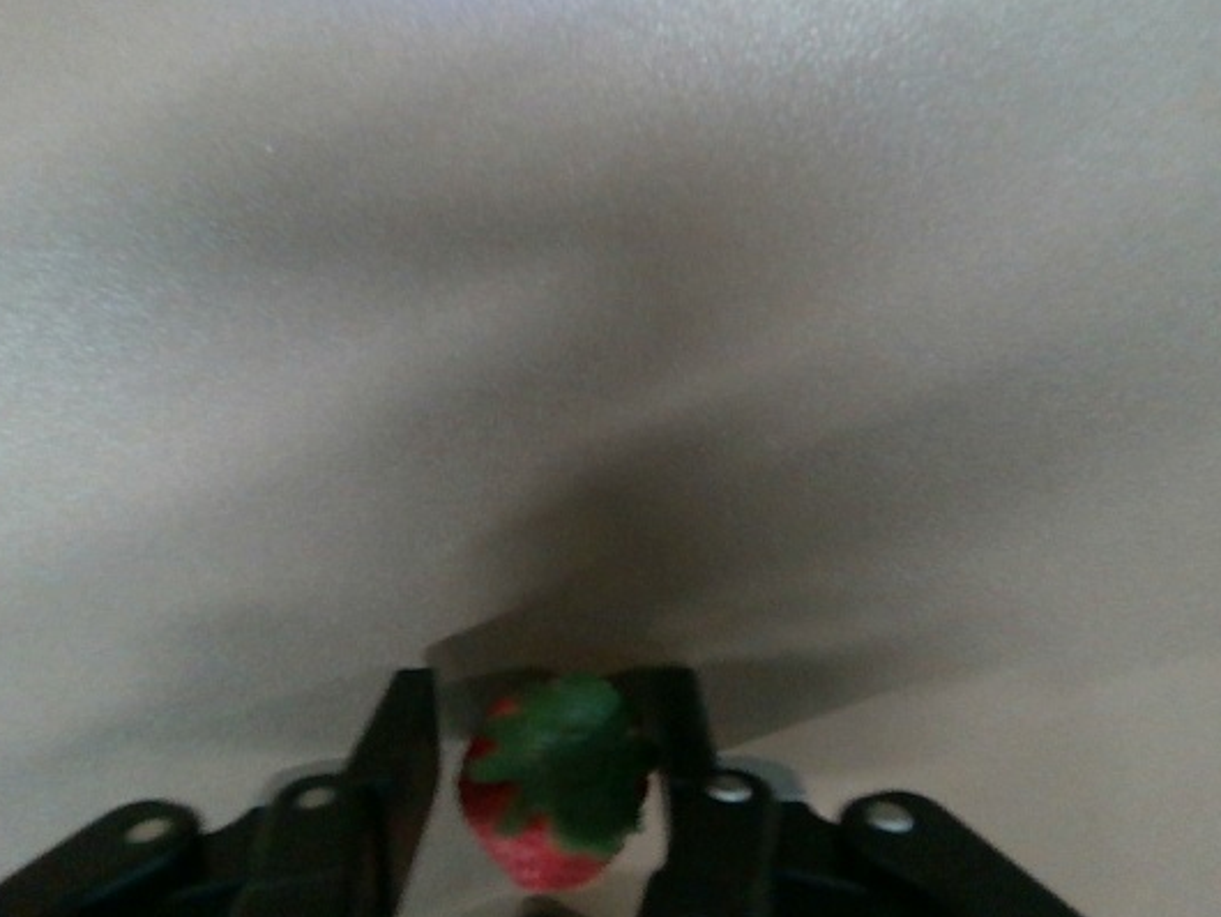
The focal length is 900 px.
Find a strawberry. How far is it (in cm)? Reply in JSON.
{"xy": [554, 779], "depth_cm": 13.4}
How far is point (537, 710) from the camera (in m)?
0.139
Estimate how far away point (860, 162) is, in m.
0.127
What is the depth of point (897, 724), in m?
0.155
